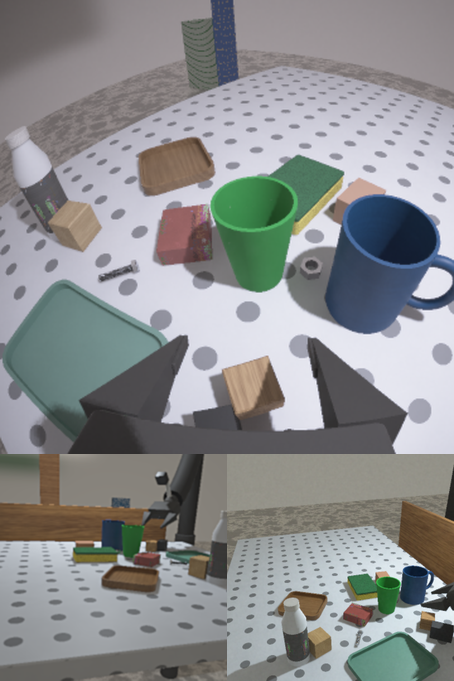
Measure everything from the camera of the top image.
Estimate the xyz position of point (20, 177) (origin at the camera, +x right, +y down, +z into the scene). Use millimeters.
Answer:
(-245, -57, 274)

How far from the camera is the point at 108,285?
0.283 metres

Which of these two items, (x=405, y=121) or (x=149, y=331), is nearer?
(x=149, y=331)

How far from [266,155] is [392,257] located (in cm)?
26.2

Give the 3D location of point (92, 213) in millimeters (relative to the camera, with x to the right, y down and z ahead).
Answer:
(-168, -16, 330)

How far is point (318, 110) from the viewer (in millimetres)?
551

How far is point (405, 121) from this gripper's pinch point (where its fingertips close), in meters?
0.584

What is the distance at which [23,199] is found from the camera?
445mm

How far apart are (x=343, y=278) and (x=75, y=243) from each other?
0.297m

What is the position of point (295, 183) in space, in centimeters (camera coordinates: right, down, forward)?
(8.0, -5.1, 32.5)

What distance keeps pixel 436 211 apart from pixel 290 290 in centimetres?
22.9

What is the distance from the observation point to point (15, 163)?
0.881 feet

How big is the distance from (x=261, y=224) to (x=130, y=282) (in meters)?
0.148

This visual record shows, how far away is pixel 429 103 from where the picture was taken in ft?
1.929

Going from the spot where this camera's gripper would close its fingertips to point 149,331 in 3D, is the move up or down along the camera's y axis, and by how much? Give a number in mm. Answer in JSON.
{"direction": "down", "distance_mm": 26}

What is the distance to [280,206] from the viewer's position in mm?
236

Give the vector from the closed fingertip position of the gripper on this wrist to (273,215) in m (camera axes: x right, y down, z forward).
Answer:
(0.032, -0.071, 0.105)

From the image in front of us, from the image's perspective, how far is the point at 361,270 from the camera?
0.166m

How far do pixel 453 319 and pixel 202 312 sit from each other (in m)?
0.237

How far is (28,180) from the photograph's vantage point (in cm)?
28.1

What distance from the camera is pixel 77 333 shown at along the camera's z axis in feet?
0.790

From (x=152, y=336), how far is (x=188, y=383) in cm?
5.2

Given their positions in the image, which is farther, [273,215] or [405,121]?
[405,121]
